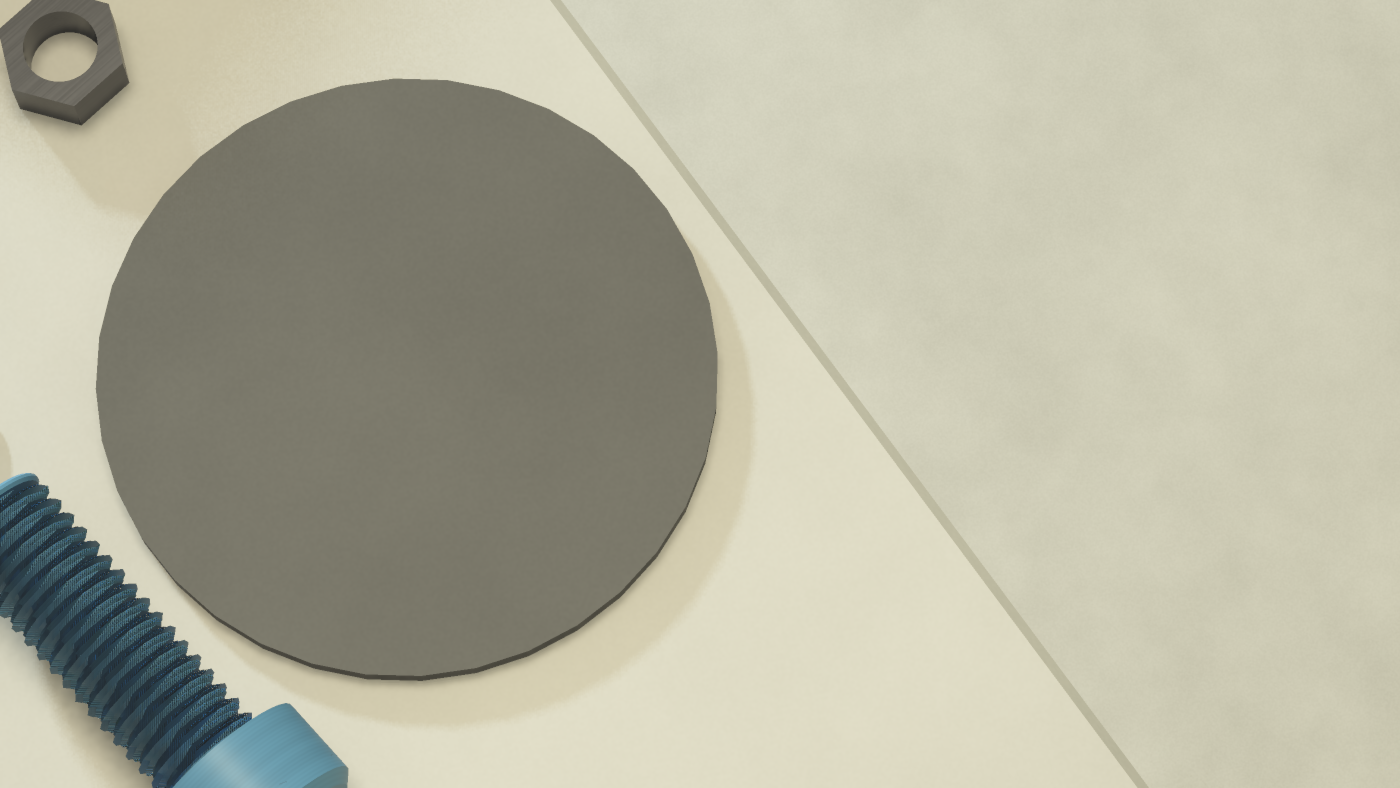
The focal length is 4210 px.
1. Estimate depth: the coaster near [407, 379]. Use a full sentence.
The coaster near [407, 379] has a depth from the camera of 70.8 cm.
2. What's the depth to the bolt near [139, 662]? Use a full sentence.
As far as I can tell, the bolt near [139, 662] is 67.5 cm from the camera.
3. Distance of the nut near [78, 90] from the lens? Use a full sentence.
In camera coordinates, the nut near [78, 90] has a depth of 71.5 cm.
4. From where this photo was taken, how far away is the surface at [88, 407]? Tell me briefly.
The surface at [88, 407] is at a depth of 71.0 cm.
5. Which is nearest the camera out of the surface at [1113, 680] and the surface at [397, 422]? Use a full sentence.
The nearer to the camera, of the surface at [1113, 680] and the surface at [397, 422], is the surface at [397, 422].
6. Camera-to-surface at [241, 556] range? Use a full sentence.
Looking through the camera, the surface at [241, 556] is about 70.0 cm away.
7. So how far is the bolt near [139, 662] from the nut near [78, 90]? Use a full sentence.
distance from the bolt near [139, 662] to the nut near [78, 90] is roughly 10.4 cm
